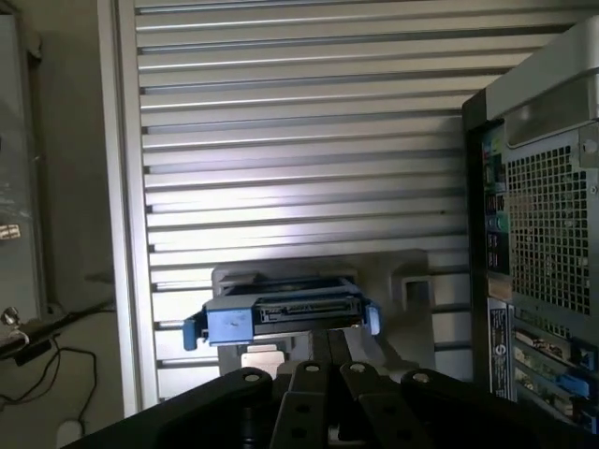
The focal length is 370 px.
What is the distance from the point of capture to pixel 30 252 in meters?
1.060

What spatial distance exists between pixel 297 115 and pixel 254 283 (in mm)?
172

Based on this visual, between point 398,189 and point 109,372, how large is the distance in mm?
1231

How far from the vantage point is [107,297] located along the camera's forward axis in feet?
3.945

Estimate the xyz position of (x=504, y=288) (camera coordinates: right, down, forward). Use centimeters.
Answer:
(18.3, 5.3, 32.5)

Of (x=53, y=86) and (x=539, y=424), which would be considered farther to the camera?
(x=53, y=86)

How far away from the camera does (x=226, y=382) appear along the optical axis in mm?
98

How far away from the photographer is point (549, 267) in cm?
26.5

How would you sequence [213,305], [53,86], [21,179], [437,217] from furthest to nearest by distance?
[53,86], [21,179], [437,217], [213,305]

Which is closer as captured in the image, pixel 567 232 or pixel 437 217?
pixel 567 232

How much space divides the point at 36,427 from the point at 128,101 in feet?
4.506

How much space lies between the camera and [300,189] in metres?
0.371

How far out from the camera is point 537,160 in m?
0.273

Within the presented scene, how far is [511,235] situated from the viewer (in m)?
0.312

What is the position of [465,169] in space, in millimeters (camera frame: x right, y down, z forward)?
(165, -59, 364)

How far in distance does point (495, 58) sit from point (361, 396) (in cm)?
39.4

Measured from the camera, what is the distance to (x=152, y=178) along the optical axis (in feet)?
1.223

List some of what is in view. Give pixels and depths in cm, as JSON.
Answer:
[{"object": "disk", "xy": [282, 313], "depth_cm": 22.0}]
